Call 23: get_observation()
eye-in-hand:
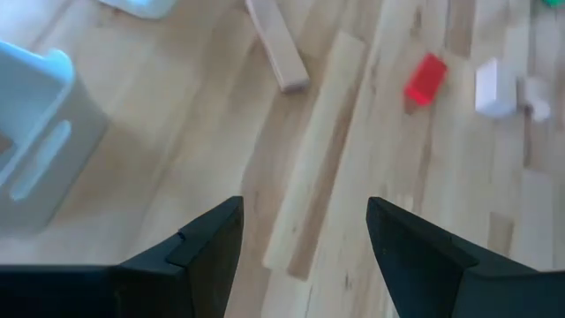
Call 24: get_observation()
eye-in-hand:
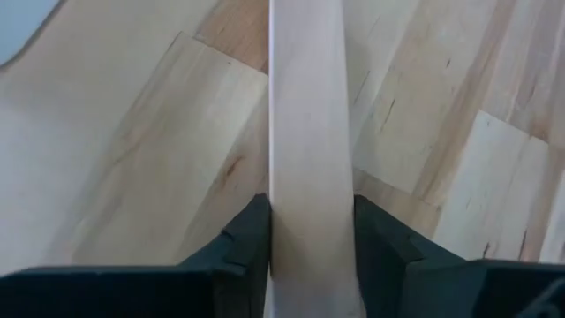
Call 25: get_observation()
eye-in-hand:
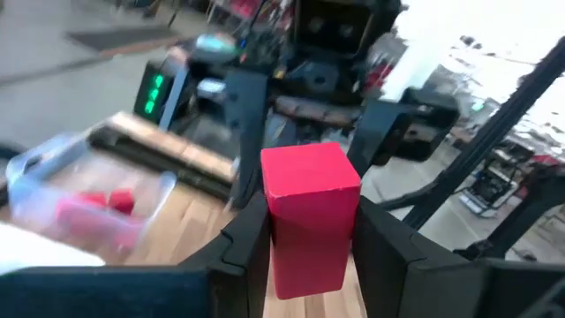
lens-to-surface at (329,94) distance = 20.3 cm
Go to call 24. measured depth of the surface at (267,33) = 11.6 cm
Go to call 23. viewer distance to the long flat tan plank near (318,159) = 29.2 cm
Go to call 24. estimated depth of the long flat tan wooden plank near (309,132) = 9.6 cm
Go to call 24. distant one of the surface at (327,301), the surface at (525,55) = the surface at (525,55)
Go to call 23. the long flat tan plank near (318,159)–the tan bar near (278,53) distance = 11.9 cm
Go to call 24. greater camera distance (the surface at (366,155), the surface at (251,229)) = the surface at (366,155)
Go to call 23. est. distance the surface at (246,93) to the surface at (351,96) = 11.7 cm
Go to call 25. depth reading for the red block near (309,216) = 9.4 cm
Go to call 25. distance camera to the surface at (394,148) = 21.0 cm
